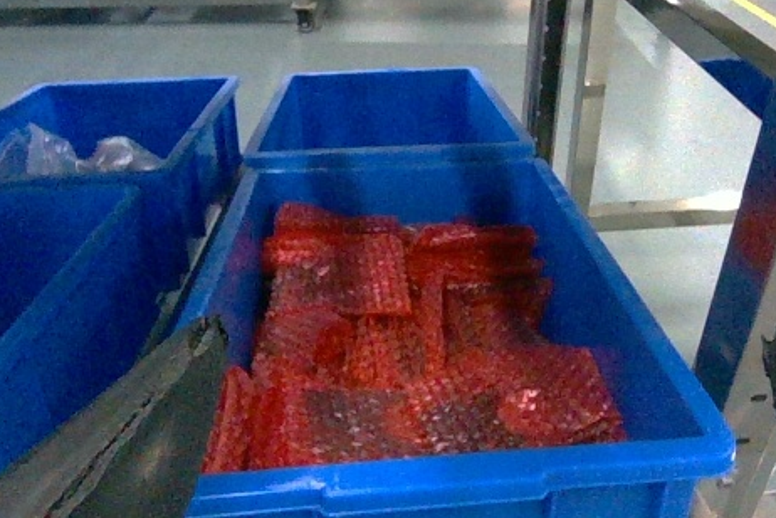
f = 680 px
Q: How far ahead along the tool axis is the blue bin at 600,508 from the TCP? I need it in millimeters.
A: 164
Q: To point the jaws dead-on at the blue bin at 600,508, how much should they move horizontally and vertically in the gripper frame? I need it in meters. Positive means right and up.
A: [0.085, -0.286]
